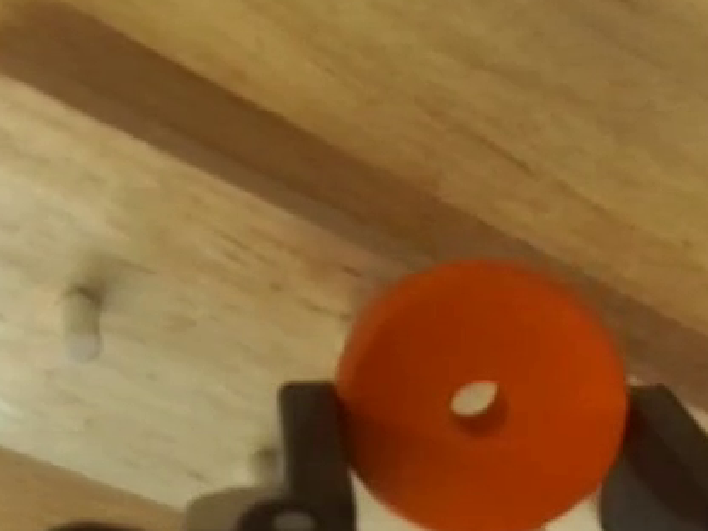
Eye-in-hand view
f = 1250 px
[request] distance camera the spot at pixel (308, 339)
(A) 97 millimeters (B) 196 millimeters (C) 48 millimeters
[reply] (B) 196 millimeters
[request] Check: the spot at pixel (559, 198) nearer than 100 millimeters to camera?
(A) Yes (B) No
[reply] (B) No
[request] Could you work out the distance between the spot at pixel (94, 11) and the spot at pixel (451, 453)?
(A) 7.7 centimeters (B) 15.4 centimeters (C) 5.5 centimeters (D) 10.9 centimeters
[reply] (A) 7.7 centimeters
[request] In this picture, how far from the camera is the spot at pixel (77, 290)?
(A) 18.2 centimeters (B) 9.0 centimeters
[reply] (A) 18.2 centimeters
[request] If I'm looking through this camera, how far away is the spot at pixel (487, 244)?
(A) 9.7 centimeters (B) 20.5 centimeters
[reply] (B) 20.5 centimeters
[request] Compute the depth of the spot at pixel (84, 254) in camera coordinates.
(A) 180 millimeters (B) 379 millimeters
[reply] (A) 180 millimeters
